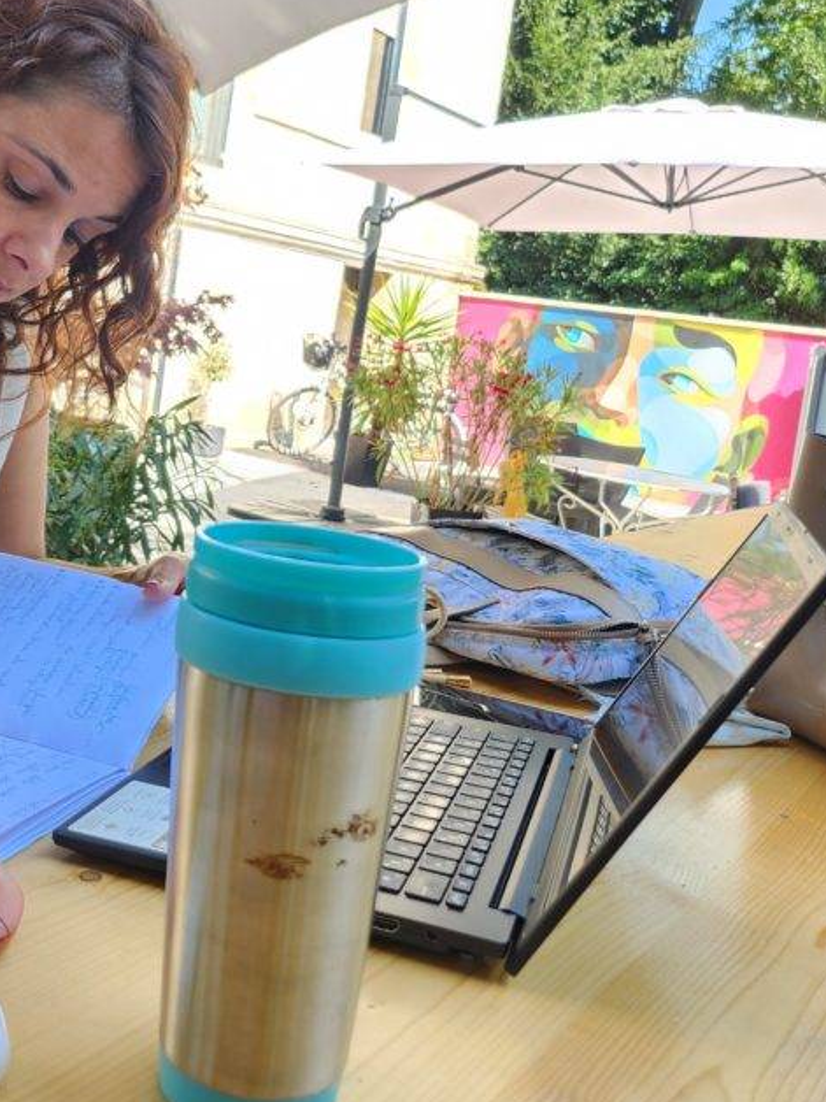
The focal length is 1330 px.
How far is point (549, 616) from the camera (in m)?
1.604
